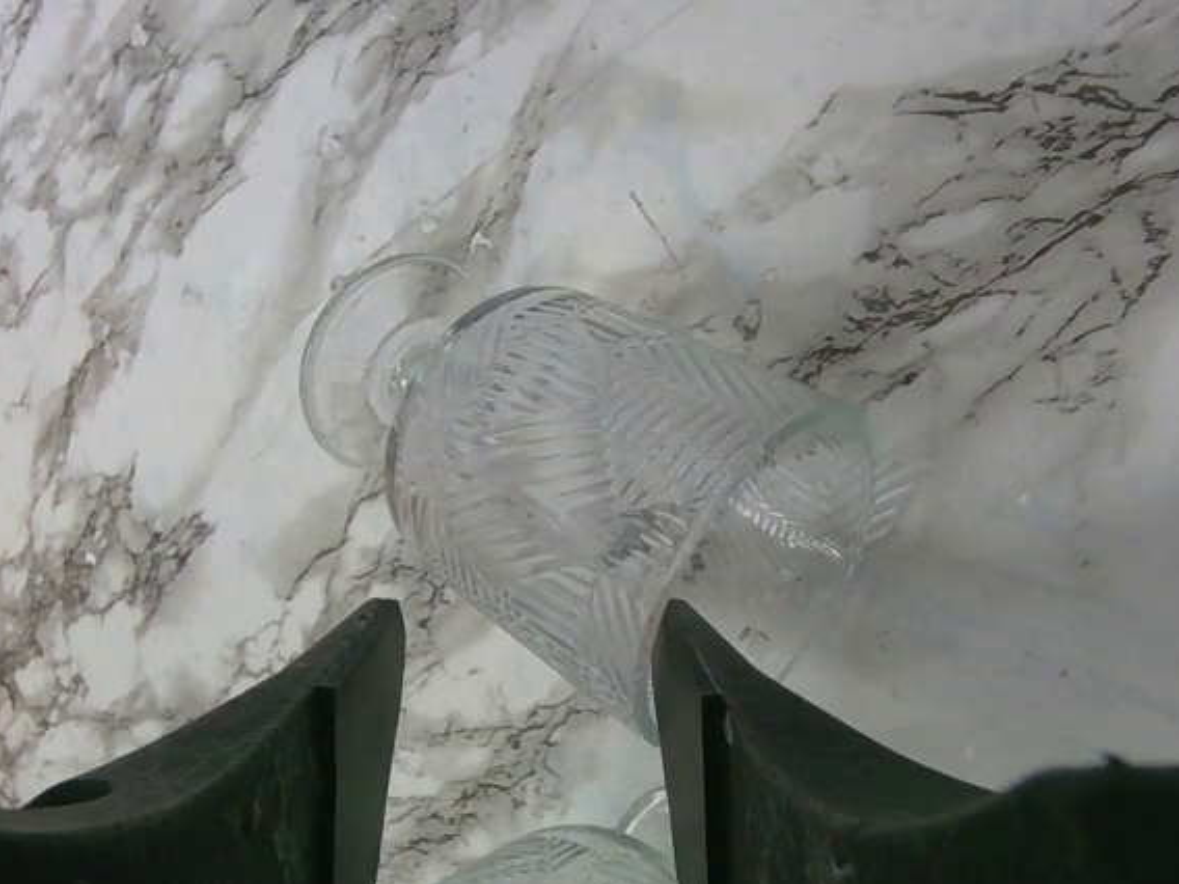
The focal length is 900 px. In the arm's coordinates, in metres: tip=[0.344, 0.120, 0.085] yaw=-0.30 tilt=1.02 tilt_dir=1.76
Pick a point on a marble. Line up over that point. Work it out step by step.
Marble: pixel (1053, 218)
Spot straight below the gripper: (736, 580)
Error right in the image ≈ 0.065 m
Error up in the image ≈ 0.070 m
Image right, in the arm's axes = (cos(yaw), sin(yaw)) = (cos(-0.30), sin(-0.30)) = (0.955, -0.296)
Image up, in the arm's axes = (-sin(yaw), cos(yaw)) = (0.296, 0.955)
Move = error right × image right + error up × image up = 0.065 × (0.955, -0.296) + 0.070 × (0.296, 0.955) = (0.083, 0.048) m
Goal = tip + move = (0.344, 0.120) + (0.083, 0.048) = (0.427, 0.168) m
Length of the move = √(0.083² + 0.048²) = 0.096 m
Already lined up (within 0.02 m)? 0.096 ≥ 0.02, so no
